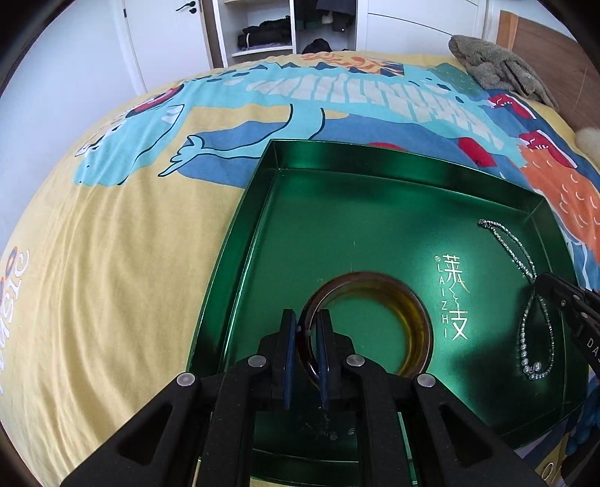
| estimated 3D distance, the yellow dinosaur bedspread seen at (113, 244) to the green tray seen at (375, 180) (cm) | 25.1 |
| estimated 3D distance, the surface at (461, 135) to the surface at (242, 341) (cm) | 33.1 |
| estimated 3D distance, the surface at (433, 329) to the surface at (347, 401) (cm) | 9.1 |
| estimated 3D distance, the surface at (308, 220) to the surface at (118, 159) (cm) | 33.1 |
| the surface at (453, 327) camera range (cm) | 12.3 |
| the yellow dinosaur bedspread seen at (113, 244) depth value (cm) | 16.4 |
